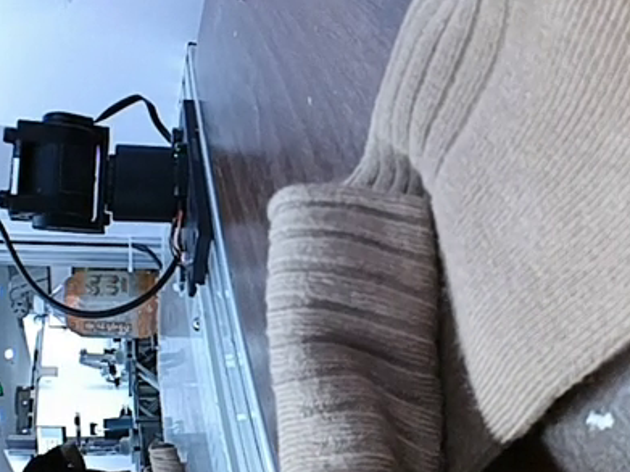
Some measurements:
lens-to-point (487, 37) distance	78 mm
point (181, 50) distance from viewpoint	594 mm
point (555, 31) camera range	64 mm
